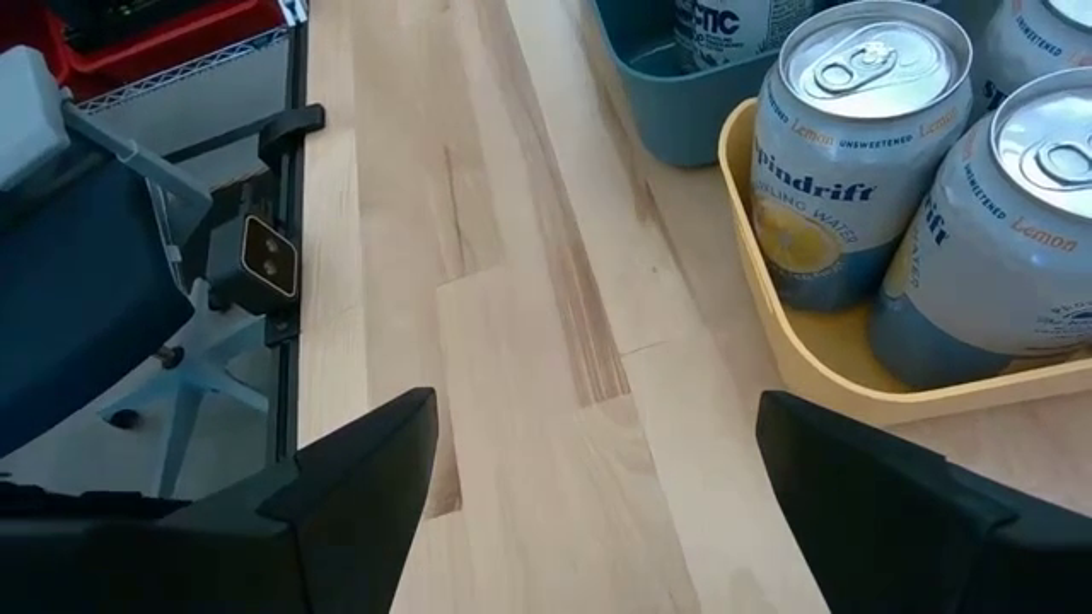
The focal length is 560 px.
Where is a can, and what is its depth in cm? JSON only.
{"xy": [865, 87], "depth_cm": 17.3}
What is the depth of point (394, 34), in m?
0.478
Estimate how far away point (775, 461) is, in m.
0.100
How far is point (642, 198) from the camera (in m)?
0.328
